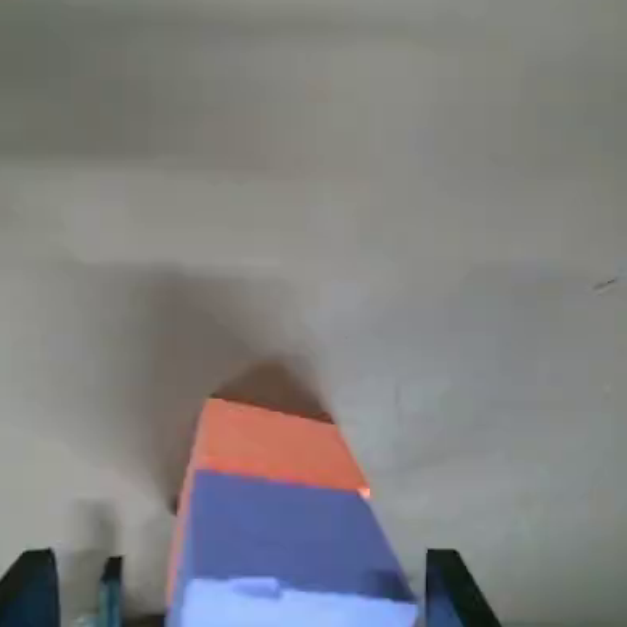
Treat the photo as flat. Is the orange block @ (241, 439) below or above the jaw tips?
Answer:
above
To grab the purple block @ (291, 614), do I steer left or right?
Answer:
right
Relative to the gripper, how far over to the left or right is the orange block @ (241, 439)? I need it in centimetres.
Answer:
left 0.7 centimetres
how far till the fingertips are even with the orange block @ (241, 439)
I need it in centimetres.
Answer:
7.7 centimetres
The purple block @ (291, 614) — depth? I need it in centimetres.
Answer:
14.9 centimetres
